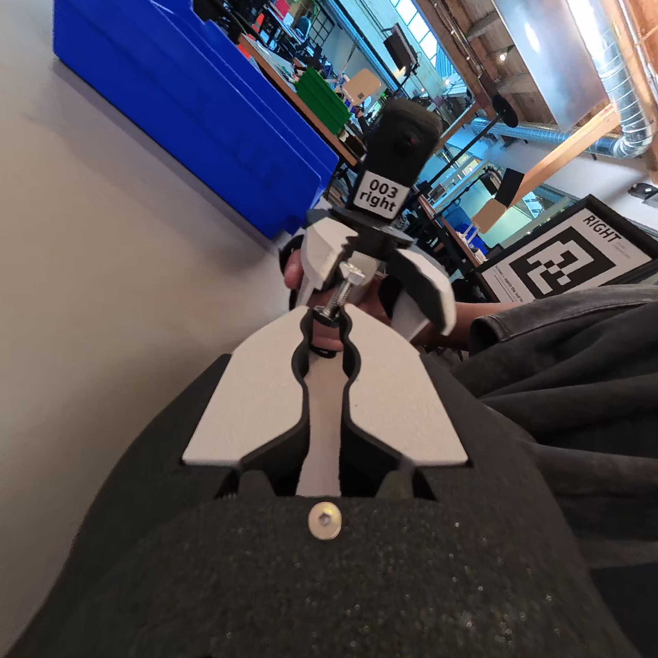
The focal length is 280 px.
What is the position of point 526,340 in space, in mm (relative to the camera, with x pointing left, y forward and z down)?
(-269, 376, 16)

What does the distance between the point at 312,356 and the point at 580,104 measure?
16.164 feet

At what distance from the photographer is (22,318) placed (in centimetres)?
13.9

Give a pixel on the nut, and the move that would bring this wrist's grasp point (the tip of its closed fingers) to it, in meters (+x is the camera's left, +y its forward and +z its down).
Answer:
(320, 314), offset (0.003, -0.009, 0.003)

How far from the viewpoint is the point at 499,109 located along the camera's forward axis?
2.929 meters

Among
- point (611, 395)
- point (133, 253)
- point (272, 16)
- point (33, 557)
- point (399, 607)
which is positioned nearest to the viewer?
point (399, 607)

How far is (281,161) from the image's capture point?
0.294 meters

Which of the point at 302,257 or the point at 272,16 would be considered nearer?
the point at 302,257

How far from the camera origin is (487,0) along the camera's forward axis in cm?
425.5

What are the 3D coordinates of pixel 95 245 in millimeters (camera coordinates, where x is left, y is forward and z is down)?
(160, 189, -57)

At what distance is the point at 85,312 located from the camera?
161 millimetres

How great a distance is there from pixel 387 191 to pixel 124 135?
0.270 metres

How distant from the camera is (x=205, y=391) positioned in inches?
3.14

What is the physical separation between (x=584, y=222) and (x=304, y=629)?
0.921 meters

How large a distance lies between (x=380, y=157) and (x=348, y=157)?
1533 millimetres

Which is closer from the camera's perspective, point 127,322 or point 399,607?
point 399,607

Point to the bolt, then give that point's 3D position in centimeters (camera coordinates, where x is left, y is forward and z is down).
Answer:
(340, 293), at (-0.5, 13.2, -1.7)

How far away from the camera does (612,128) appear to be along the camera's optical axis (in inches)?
132.98

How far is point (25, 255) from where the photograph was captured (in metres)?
0.156
